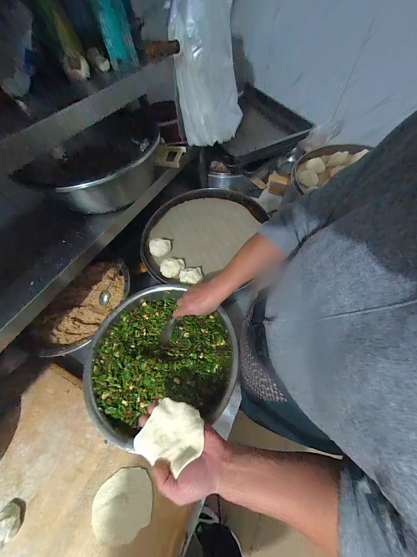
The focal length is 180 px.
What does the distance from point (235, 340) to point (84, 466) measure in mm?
476

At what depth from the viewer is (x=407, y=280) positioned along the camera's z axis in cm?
16.7

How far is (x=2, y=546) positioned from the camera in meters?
0.385

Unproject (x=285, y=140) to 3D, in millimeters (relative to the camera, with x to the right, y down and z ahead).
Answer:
(332, -593, 795)

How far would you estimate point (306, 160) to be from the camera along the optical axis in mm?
818

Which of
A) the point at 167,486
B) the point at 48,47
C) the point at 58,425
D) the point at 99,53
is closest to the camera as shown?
the point at 167,486

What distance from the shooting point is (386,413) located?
0.160m

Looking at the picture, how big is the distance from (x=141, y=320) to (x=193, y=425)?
1.092ft

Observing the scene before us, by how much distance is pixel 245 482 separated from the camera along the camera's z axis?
10.98 inches

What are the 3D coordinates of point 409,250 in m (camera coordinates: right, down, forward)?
(0.184, -0.025, 0.169)

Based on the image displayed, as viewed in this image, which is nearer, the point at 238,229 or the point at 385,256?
the point at 385,256

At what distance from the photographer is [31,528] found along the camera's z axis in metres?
0.405

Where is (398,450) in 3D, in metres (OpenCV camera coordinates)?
(0.154, 0.140, 0.150)

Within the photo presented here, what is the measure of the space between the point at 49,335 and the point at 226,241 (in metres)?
0.667

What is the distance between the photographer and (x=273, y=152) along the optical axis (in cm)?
83.9

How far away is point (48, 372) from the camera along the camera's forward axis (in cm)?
56.1

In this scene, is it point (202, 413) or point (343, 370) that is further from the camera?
point (202, 413)

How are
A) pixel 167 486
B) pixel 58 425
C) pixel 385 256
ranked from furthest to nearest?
pixel 58 425
pixel 167 486
pixel 385 256

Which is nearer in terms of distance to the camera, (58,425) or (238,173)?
(58,425)

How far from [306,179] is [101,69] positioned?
79.7 centimetres

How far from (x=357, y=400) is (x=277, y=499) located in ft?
0.730

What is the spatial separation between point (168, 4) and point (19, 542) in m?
1.209

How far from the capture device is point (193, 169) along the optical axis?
84.5 cm
